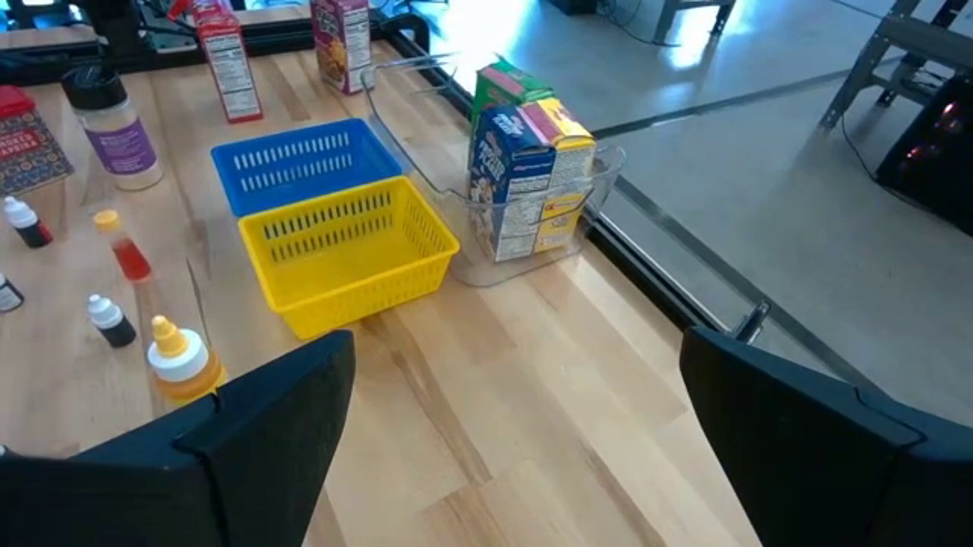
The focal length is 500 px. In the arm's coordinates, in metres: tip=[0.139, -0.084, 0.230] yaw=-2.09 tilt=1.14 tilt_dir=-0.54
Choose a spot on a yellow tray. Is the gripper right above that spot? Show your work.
Yellow tray: pixel (353, 248)
Going straight down, the gripper lands: below the picture
Error right in the picture ≈ -0.120 m
Error up in the picture ≈ 0.281 m
Picture right, in the arm's axes = (cos(yaw), sin(yaw)) = (cos(-2.09), sin(-2.09)) = (-0.496, -0.868)
Picture up, in the arm's axes = (-sin(yaw), cos(yaw)) = (0.868, -0.496)
Move = error right · picture right + error up · picture up = -0.120 · (-0.496, -0.868) + 0.281 · (0.868, -0.496) = (0.303, -0.035) m
Goal = tip + move = (0.139, -0.084) + (0.303, -0.035) = (0.442, -0.119) m
Distance to move = √(0.303² + (-0.035)²) = 0.305 m
Lined up (within 0.02 m)? 0.305 ≥ 0.02, so no
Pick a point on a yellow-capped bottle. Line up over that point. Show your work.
Yellow-capped bottle: pixel (187, 365)
Going straight down, the gripper lands: below the picture
Error right in the picture ≈ -0.165 m
Error up in the picture ≈ 0.090 m
Picture right, in the arm's axes = (cos(yaw), sin(yaw)) = (cos(-2.09), sin(-2.09)) = (-0.496, -0.868)
Picture up, in the arm's axes = (-sin(yaw), cos(yaw)) = (0.868, -0.496)
Move = error right · picture right + error up · picture up = -0.165 · (-0.496, -0.868) + 0.090 · (0.868, -0.496) = (0.160, 0.099) m
Goal = tip + move = (0.139, -0.084) + (0.160, 0.099) = (0.299, 0.015) m
Distance to move = √(0.160² + 0.099²) = 0.188 m
Lined up to begin with (within 0.02 m)? 0.188 ≥ 0.02, so no
